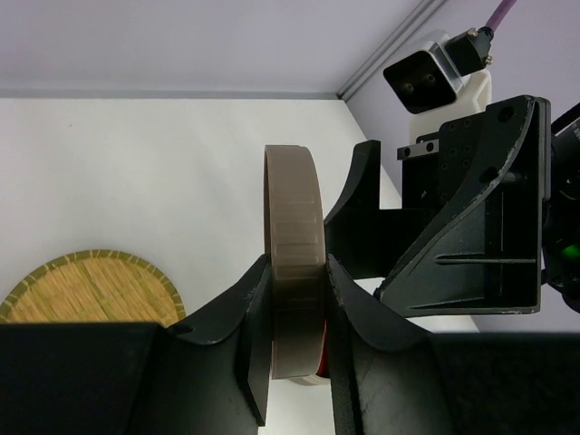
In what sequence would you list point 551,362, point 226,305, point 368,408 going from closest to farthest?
point 551,362
point 368,408
point 226,305

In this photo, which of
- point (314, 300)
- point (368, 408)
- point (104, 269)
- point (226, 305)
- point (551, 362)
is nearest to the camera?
point (551, 362)

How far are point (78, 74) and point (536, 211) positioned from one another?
544mm

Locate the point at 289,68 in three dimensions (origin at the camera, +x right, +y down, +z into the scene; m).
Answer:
(-0.011, -0.302, 0.711)

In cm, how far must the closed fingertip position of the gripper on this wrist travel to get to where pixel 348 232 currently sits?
9.7

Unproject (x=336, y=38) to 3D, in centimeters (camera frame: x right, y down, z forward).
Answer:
(8.3, -35.6, 69.7)

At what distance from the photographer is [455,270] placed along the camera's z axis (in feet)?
0.517

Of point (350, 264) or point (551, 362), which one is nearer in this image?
point (551, 362)

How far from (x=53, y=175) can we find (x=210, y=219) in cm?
20.1

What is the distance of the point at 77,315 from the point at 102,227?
11.0 cm

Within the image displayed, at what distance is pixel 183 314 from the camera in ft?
1.359

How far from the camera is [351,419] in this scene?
0.234 feet

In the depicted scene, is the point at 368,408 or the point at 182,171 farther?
the point at 182,171

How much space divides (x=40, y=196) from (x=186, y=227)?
0.171 metres

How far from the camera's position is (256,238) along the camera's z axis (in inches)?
21.58

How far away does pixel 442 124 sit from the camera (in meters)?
0.215

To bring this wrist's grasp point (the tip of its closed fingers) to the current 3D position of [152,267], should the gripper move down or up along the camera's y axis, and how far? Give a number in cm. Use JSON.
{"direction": "down", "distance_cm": 4.0}

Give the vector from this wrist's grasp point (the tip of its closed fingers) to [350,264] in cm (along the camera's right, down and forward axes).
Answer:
(3.6, 1.2, 8.9)

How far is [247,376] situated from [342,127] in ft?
2.630

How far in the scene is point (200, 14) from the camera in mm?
481

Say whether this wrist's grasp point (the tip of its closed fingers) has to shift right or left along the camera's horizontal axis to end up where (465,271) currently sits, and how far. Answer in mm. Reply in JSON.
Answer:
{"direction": "right", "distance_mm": 77}

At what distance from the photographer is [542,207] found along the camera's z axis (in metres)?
0.162

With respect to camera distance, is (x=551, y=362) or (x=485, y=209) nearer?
(x=551, y=362)

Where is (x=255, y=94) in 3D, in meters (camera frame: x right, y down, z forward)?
(-0.080, -0.250, 0.715)

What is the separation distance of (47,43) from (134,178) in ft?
0.597

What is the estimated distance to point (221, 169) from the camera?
57.1 centimetres

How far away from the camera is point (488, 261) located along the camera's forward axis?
0.161 meters
